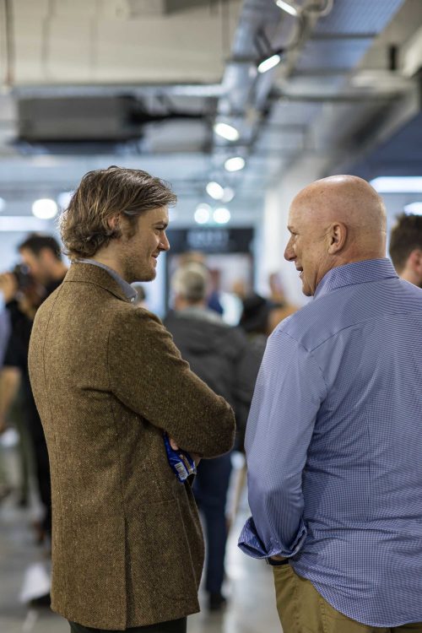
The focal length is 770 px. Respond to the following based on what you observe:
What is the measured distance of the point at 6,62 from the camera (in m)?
4.96

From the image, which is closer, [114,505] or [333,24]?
[114,505]

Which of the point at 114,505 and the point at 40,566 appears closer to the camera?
the point at 114,505

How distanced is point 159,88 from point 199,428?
3.96 metres

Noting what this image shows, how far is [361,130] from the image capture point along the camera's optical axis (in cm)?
958

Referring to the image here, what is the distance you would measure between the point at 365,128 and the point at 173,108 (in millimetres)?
2466

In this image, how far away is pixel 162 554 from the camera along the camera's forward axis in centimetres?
163

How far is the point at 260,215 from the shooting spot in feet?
59.0

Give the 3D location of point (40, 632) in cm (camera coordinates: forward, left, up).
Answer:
(365, 81, -150)

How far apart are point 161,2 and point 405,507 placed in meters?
4.32

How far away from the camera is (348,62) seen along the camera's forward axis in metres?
5.64

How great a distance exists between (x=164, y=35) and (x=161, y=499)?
4010 mm

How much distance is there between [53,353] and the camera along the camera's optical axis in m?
1.65

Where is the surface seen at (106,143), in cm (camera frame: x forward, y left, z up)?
(743, 101, 168)

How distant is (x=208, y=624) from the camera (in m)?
3.78

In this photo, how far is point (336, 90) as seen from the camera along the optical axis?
276 inches

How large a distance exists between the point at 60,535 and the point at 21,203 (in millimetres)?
15453

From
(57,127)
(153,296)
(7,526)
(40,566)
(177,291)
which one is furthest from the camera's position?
(153,296)

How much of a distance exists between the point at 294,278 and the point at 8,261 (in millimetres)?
8638

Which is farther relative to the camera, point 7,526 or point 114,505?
point 7,526

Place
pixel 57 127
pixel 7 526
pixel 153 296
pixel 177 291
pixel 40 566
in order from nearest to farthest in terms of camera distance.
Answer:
pixel 177 291, pixel 40 566, pixel 7 526, pixel 57 127, pixel 153 296

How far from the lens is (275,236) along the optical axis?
1303cm

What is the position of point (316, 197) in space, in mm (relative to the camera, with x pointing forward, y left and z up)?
(1600, -219, 249)
